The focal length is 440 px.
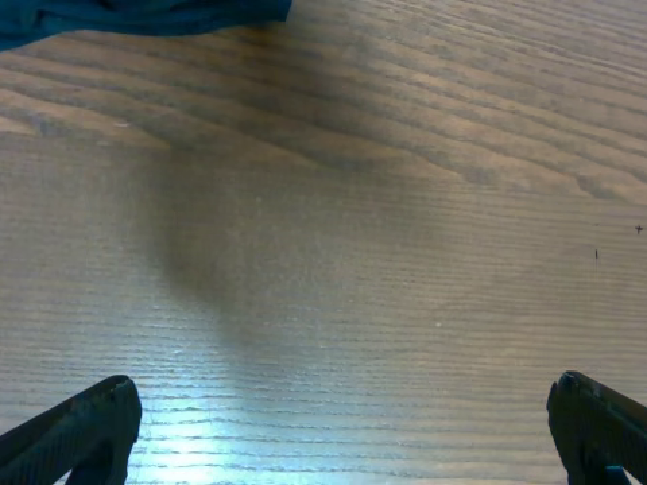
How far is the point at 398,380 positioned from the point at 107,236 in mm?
165

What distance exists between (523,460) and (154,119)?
277mm

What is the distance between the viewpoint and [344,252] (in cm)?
23.6

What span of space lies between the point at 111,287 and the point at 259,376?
0.273 feet

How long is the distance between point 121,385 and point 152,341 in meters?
0.131

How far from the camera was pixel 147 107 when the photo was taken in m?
0.221

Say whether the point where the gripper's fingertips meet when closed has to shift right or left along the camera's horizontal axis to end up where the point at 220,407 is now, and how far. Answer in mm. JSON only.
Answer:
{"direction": "left", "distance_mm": 55}

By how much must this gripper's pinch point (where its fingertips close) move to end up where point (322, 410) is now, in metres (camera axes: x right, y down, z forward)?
(-0.004, 0.053, 0.132)

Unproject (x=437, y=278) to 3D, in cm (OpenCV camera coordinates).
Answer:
(6.5, 2.0, 24.5)

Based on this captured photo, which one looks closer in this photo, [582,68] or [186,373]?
[186,373]

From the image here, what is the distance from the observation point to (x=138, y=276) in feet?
0.706

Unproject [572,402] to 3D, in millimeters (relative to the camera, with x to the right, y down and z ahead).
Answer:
(49, 32, 84)

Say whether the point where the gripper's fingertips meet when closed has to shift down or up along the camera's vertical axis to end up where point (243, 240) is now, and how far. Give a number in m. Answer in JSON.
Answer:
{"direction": "up", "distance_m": 0.035}

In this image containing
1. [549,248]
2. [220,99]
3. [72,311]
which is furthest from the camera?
[549,248]

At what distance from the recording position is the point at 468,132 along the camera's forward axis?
255 millimetres

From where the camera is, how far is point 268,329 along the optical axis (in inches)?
8.86

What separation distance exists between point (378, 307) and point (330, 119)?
10.6cm

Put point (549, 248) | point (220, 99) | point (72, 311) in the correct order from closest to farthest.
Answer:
point (72, 311) < point (220, 99) < point (549, 248)

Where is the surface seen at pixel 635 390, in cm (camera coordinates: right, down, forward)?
(19.9, 9.4, 26.6)

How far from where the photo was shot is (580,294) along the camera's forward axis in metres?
0.263

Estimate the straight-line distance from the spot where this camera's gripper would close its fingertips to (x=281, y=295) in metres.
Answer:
0.135

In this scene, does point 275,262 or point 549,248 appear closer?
point 275,262

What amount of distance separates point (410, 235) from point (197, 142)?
123 millimetres

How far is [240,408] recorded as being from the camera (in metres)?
0.220

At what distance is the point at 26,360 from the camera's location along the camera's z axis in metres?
0.203

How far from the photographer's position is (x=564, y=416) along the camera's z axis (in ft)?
0.284

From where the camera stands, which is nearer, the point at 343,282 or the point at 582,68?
the point at 343,282
